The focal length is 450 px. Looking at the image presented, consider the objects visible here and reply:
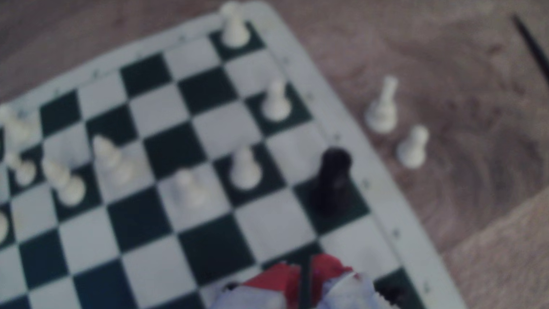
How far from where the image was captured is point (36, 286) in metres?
0.224

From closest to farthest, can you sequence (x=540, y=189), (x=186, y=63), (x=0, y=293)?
(x=0, y=293) → (x=540, y=189) → (x=186, y=63)

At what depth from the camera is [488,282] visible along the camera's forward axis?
22.9cm

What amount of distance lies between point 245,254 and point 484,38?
0.271 meters

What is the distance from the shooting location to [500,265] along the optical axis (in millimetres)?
234

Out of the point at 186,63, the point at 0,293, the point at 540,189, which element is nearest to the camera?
the point at 0,293

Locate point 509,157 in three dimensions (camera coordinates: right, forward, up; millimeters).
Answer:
(166, 273, 0)

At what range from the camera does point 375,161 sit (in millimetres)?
270

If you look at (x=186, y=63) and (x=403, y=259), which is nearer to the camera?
(x=403, y=259)

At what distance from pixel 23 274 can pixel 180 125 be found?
0.145 metres

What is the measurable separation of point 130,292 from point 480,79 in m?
0.290

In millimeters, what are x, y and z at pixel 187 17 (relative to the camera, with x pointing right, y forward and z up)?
(-70, 338, 112)

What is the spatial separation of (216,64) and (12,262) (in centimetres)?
20.0

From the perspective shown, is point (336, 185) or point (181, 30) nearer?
point (336, 185)

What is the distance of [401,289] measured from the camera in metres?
0.203

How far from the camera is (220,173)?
266mm

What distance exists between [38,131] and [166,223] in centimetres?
12.8

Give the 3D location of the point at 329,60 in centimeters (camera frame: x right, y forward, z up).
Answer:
(3.9, 31.3, 6.8)

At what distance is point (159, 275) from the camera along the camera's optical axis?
0.763ft

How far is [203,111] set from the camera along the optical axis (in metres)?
0.289

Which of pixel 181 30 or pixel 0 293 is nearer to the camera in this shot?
pixel 0 293

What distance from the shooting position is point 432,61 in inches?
12.44

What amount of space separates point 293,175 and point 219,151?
4.8cm
